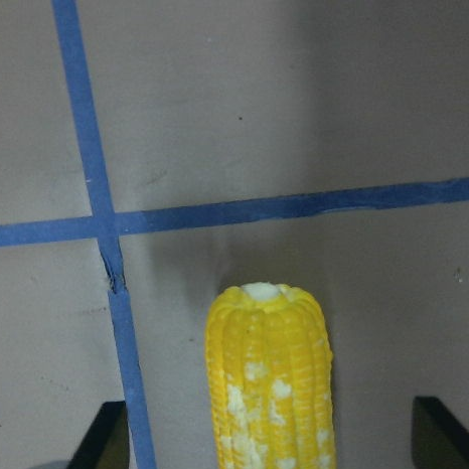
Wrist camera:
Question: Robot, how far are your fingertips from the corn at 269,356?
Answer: 1.9 centimeters

